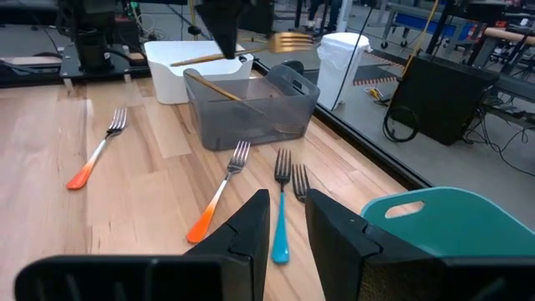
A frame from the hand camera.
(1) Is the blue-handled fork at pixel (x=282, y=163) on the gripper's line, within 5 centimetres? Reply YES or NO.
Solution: NO
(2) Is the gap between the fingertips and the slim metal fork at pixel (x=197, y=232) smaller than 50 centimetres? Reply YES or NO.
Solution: YES
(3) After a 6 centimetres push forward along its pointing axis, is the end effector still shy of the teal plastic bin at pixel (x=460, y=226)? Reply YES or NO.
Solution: YES
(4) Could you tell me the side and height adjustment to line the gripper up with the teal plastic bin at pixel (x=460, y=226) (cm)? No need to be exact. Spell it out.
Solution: right by eighteen centimetres; down by eleven centimetres
